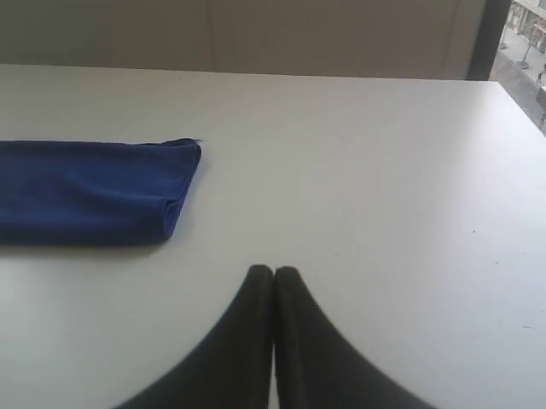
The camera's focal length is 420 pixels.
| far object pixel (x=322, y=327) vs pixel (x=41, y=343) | Pixel (x=41, y=343). |
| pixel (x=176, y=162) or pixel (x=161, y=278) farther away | Pixel (x=176, y=162). |
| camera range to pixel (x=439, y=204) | 16.4 inches. |
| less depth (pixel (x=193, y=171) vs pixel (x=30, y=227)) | Pixel (x=30, y=227). |
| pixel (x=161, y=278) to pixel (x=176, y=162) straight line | 6.3 inches. |
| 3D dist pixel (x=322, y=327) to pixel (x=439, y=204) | 14.5 inches. |
